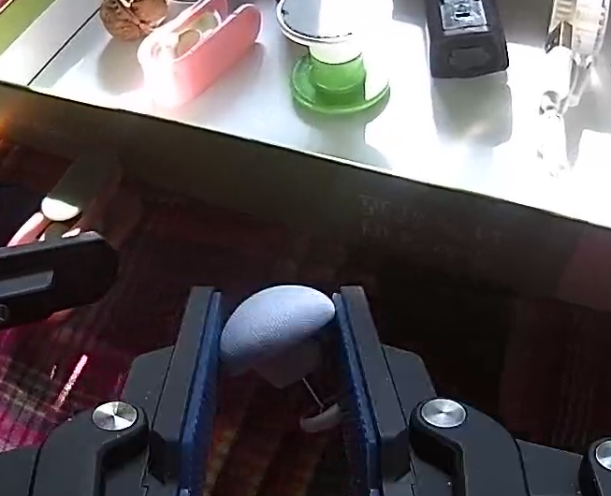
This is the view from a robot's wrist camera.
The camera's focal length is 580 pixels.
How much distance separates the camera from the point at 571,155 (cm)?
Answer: 15.8 cm
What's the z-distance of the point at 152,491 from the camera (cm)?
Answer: 7.3 cm
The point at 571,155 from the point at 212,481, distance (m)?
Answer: 0.132 m
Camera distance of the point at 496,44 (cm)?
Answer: 16.5 cm
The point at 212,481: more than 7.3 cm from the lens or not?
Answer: yes
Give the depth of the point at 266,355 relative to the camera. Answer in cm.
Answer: 10.8 cm
